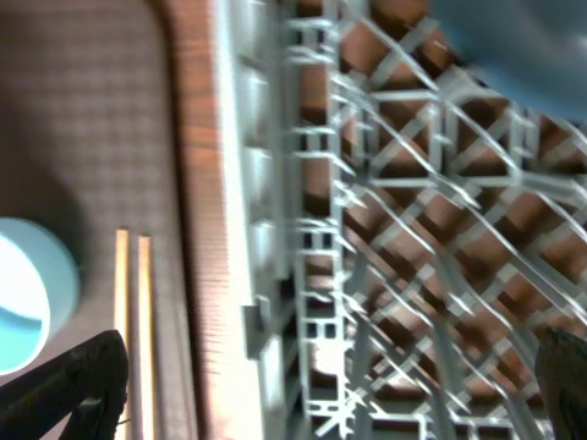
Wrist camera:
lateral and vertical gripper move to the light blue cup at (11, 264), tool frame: Left by 26.6 cm, then down by 9.7 cm
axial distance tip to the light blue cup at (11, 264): 20.3 cm
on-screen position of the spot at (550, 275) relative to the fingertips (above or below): Above
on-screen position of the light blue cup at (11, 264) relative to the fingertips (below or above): Above
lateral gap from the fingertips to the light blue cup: Left by 26.6 cm
